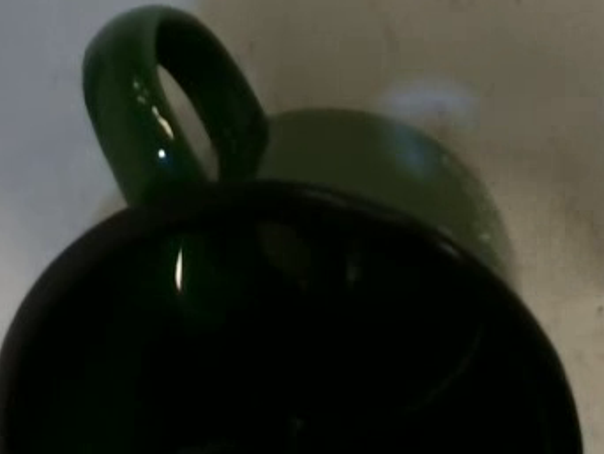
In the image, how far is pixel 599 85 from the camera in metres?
0.206

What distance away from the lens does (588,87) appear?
20.7 cm

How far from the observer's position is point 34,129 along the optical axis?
8.89 inches

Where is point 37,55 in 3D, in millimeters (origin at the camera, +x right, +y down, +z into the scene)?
(-54, -35, 220)

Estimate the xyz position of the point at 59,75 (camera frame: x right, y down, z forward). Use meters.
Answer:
(-0.050, -0.031, 0.221)

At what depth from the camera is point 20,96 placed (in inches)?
8.80

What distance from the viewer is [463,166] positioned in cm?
21.2

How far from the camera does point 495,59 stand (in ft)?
0.680

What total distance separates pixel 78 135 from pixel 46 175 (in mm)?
12

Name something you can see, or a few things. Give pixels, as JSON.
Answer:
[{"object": "green mug", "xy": [294, 387]}]

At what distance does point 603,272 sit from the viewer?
0.219 metres

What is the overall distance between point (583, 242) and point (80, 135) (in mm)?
107

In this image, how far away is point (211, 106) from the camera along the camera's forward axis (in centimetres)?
18.0
